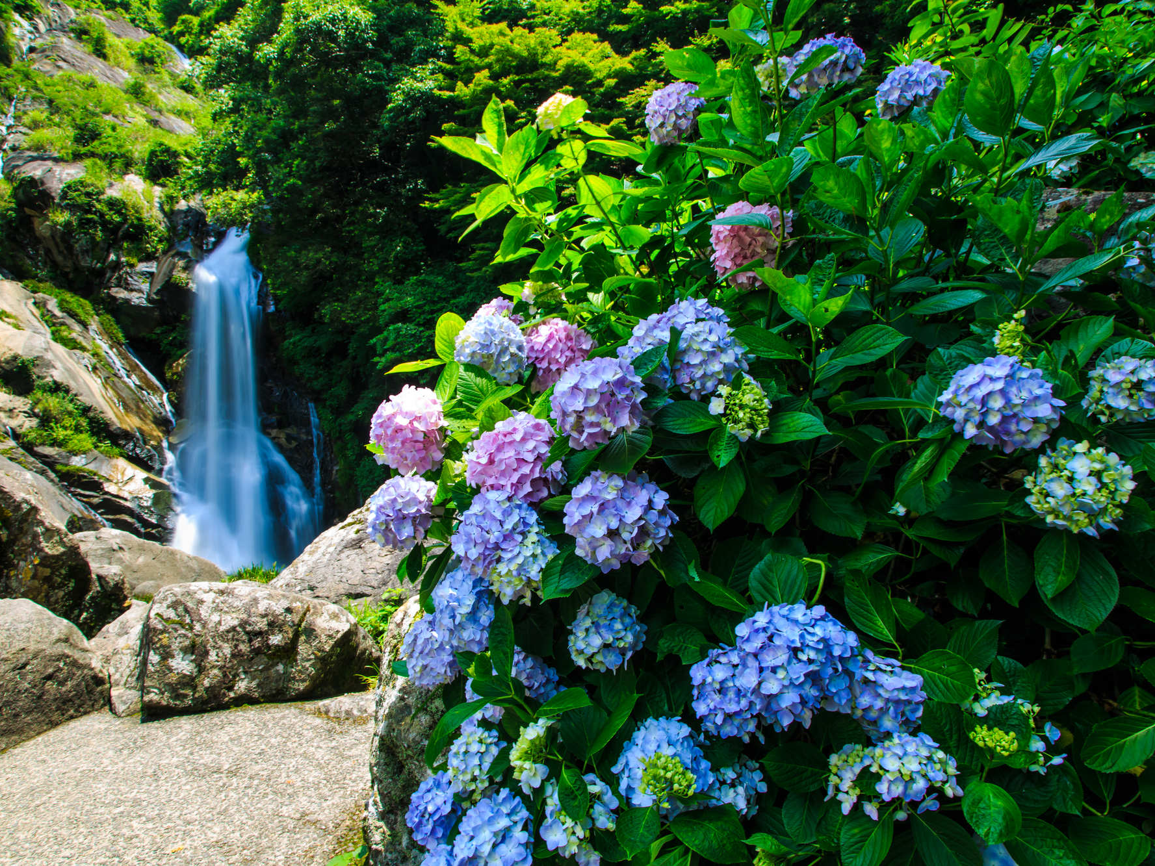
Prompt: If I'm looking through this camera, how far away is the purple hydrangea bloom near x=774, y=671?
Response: ~0.736 m.

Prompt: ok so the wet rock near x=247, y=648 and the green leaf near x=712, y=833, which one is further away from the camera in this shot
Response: The wet rock.

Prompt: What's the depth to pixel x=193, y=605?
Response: ~2.358 m.

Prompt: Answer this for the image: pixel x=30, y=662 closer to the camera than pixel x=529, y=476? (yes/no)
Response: No.

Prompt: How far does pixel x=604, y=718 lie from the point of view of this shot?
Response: ~0.840 m.

